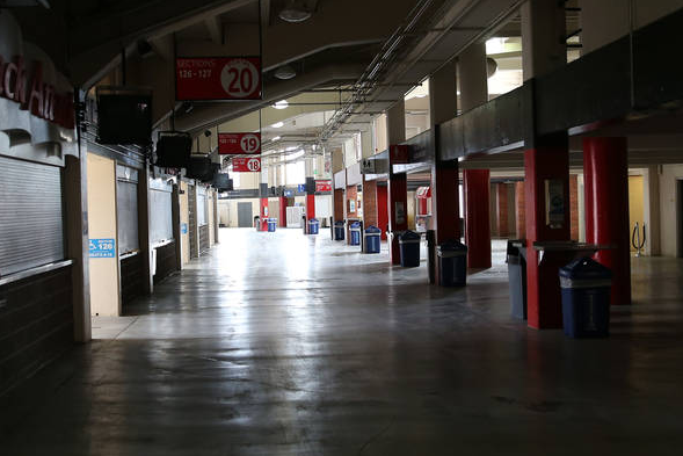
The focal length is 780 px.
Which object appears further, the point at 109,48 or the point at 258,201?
the point at 258,201

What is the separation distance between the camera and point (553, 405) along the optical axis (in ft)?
20.9

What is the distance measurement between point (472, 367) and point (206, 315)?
5.59 meters

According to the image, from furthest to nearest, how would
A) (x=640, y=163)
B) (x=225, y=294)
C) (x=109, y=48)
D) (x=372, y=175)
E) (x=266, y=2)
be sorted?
(x=372, y=175) → (x=640, y=163) → (x=225, y=294) → (x=266, y=2) → (x=109, y=48)

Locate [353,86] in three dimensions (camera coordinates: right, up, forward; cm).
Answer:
(28, 381, 2086)

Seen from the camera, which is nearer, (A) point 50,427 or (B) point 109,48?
(A) point 50,427

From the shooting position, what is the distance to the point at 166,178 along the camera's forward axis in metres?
18.4

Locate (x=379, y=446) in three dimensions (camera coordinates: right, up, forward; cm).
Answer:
(25, -149, 533)

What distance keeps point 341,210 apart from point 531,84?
34639 mm

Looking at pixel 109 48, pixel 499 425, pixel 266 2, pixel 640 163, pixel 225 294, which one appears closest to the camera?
pixel 499 425

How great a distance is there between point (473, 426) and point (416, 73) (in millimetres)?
11854

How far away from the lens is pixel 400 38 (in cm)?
1263

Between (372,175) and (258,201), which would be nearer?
(372,175)

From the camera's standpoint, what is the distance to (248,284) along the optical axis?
1710 cm

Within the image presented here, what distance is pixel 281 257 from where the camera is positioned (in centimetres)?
2649

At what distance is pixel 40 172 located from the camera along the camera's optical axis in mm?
8466

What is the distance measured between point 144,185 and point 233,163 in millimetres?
18016

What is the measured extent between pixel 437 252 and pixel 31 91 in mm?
10154

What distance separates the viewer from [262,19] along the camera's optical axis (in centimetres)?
1299

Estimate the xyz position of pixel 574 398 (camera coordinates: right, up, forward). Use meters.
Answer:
(1.93, -1.42, 6.57)

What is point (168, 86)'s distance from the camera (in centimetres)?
1370

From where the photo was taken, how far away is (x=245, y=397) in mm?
6817

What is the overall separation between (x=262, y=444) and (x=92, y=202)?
7.67 meters
